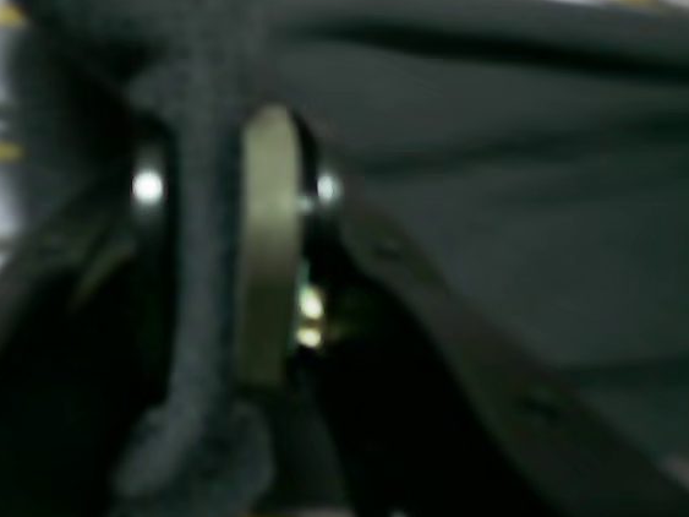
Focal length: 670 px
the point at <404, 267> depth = 0.087 meters.
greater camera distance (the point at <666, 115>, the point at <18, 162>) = The point at <666, 115>.
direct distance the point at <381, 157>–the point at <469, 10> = 0.046 meters.
